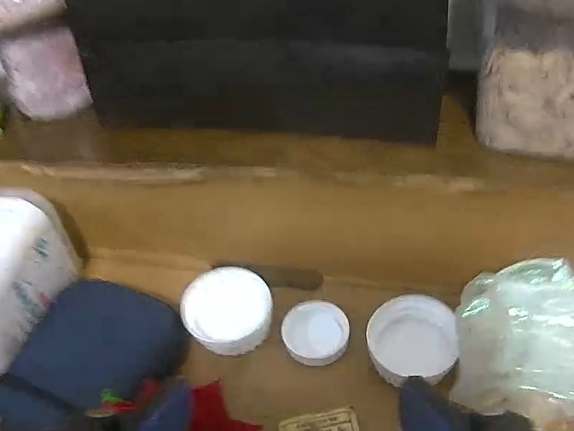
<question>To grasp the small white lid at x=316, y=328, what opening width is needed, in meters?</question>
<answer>about 0.030 meters</answer>
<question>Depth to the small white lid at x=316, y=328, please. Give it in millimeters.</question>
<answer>about 239 millimeters</answer>
